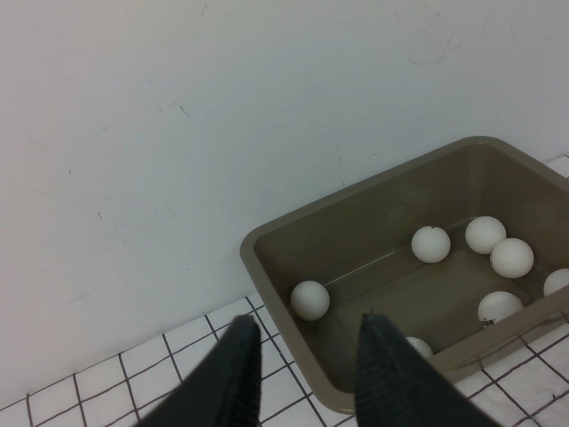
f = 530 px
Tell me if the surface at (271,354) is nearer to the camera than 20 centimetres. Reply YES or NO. NO
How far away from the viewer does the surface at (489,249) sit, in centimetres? 54.9 centimetres
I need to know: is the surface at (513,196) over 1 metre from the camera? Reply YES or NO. NO
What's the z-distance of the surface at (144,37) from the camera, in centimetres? 41.3 centimetres
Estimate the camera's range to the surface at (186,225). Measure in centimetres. 52.0 centimetres
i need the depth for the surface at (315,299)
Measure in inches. 20.8 inches
